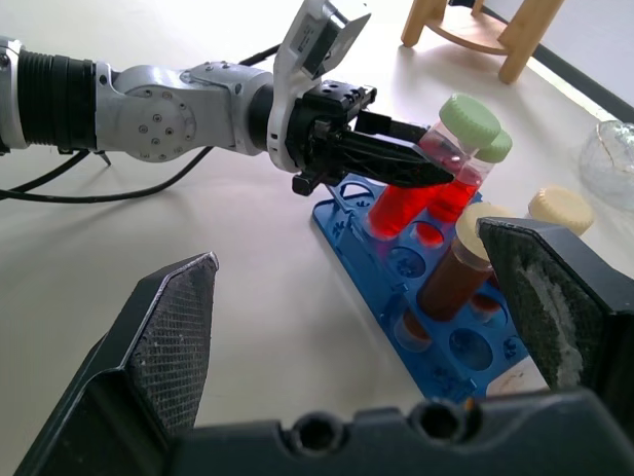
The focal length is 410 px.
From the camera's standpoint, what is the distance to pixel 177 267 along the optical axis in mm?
87

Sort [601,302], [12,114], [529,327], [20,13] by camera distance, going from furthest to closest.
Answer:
1. [20,13]
2. [12,114]
3. [529,327]
4. [601,302]

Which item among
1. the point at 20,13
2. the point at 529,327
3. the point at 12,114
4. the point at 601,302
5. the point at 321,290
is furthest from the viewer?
the point at 20,13

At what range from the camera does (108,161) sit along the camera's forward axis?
33.0cm

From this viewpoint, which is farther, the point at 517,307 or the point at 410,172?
the point at 410,172

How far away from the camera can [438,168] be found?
9.59 inches

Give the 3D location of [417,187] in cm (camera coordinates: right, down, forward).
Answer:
(6.3, -3.1, 25.2)

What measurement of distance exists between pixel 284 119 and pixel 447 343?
0.549ft

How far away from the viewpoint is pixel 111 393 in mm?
60

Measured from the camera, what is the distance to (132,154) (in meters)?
0.263

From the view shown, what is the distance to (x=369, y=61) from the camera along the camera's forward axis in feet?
1.867

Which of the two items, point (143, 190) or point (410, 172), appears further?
point (143, 190)

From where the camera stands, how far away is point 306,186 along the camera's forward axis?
0.880 ft

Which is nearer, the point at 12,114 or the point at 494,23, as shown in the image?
the point at 12,114

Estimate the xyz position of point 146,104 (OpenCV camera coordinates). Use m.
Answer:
(-0.105, -0.082, 0.245)

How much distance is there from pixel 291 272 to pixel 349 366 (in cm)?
8.2

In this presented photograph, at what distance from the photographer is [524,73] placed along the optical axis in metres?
0.720

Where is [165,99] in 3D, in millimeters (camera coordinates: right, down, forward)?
(-94, -86, 248)

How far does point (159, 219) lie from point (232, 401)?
15.0 centimetres

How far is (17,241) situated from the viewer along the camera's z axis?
26.2 centimetres

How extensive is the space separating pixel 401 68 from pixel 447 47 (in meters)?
0.161

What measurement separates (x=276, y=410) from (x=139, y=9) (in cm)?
53.6
